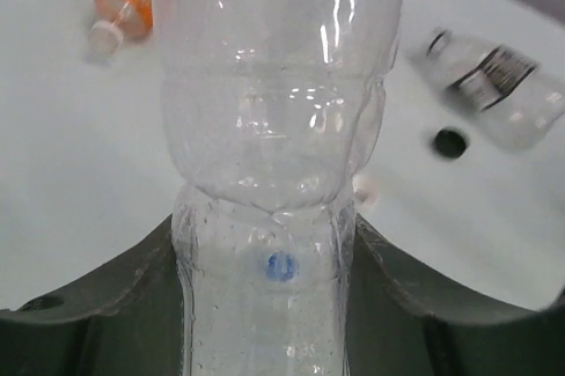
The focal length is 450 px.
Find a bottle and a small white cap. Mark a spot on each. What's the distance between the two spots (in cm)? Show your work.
Bottle: at (516, 102), depth ≈ 42.1 cm
Small white cap: at (104, 36), depth ≈ 43.9 cm
Difference across the image ≈ 39.8 cm
Depth difference = 43.9 - 42.1 = 1.8 cm
Total distance = √(difference across the image² + depth difference²) = √(39.8² + 1.8²) = 39.8 cm
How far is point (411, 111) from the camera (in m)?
0.460
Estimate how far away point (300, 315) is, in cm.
11.9
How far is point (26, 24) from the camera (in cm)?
48.6
